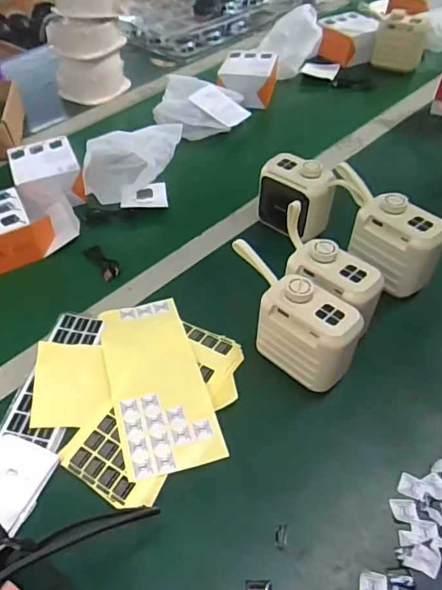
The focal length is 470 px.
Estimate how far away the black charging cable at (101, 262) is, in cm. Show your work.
Opposite edges: (91, 246), (116, 277)
Actual size ~ 5.4 cm
Apparent size = sqrt((116 - 91)**2 + (277 - 246)**2) = 40 px
Distance from the camera = focal length * actual size / apparent size = 470 * 5.4 / 40 = 63.5 cm
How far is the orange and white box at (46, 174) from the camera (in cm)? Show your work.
Opposite edges: (9, 168), (81, 168)
Actual size ~ 11.3 cm
Apparent size = 81 - 9 = 72 px
Distance from the camera = focal length * actual size / apparent size = 470 * 11.3 / 72 = 73.8 cm
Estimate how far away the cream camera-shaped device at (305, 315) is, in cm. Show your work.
Opposite edges: (232, 247), (362, 329)
Actual size ~ 15.3 cm
Apparent size = sqrt((362 - 232)**2 + (329 - 247)**2) = 154 px
Distance from the camera = focal length * actual size / apparent size = 470 * 15.3 / 154 = 46.7 cm
